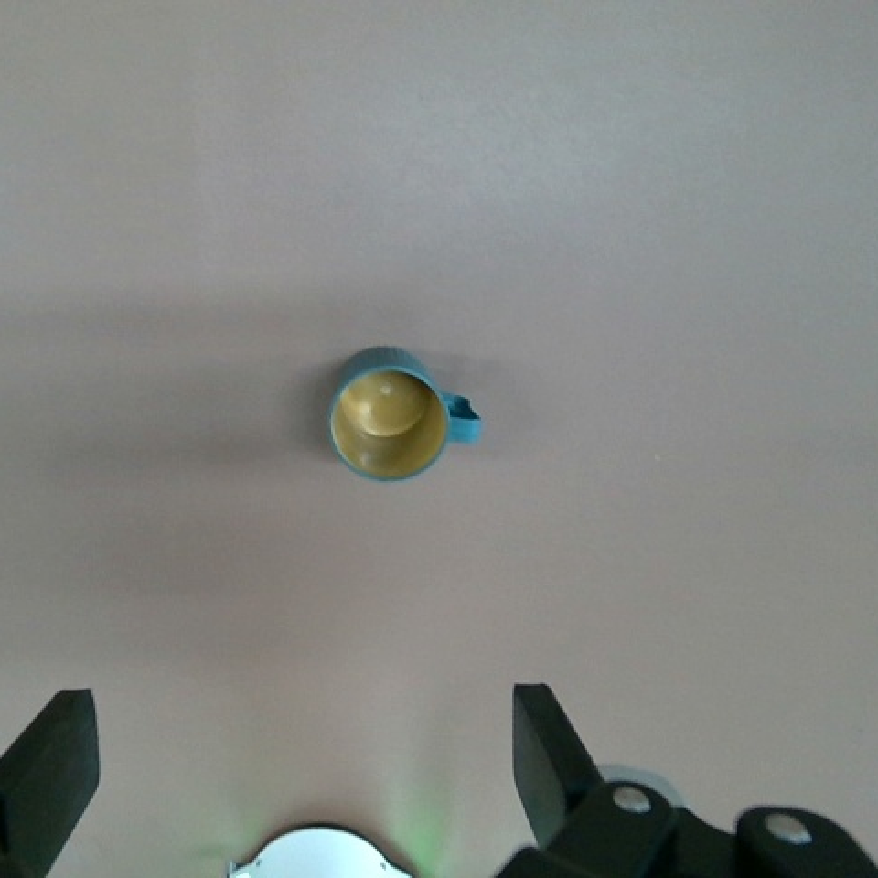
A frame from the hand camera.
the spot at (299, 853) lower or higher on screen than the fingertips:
Lower
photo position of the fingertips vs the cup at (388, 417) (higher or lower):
Lower
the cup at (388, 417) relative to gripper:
Right by 4 cm, up by 3 cm, forward by 41 cm
